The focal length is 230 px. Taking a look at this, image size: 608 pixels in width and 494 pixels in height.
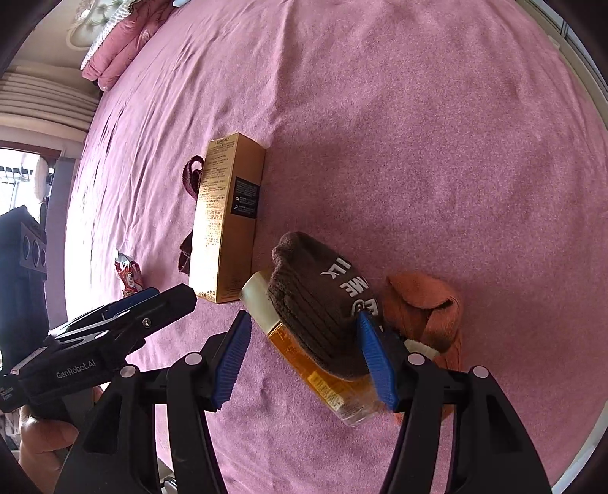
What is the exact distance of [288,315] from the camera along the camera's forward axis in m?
0.115

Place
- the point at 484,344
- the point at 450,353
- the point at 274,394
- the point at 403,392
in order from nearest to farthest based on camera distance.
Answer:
1. the point at 403,392
2. the point at 450,353
3. the point at 484,344
4. the point at 274,394

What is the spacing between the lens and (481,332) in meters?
0.108

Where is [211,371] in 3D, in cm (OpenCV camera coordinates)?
(-3.4, 4.3, 7.4)

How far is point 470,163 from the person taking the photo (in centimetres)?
11.3

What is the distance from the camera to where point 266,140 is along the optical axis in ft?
0.590

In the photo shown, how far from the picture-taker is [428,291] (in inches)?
4.32

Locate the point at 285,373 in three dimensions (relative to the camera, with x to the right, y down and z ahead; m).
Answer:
(-0.014, 0.093, 0.166)

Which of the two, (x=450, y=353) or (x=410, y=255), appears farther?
(x=410, y=255)

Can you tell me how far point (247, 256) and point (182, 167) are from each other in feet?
0.527

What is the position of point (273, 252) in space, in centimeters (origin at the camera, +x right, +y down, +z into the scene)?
(-1.7, -0.1, 13.5)

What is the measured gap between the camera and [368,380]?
0.388 feet

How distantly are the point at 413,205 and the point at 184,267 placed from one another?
0.613 ft

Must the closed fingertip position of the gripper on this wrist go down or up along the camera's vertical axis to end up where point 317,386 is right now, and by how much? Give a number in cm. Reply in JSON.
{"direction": "down", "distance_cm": 4.6}

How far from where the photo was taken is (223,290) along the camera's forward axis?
157 millimetres

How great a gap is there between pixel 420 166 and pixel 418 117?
0.039 meters

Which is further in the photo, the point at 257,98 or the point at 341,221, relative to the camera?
the point at 257,98

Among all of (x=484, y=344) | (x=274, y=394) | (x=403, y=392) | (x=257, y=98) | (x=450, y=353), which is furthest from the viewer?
(x=257, y=98)

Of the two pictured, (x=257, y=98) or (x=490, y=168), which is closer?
(x=490, y=168)

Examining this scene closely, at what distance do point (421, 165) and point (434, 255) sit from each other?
5.9 cm

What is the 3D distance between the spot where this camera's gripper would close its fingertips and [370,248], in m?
0.060

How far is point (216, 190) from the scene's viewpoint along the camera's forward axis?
0.157m

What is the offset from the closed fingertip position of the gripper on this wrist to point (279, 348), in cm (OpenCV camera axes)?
(-1.6, 2.4, 1.3)

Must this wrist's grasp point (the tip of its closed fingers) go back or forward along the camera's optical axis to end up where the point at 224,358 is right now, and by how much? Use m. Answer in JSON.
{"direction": "back", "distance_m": 0.048}

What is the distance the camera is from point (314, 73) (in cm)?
16.3

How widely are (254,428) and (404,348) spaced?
0.185m

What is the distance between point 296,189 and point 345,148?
0.047m
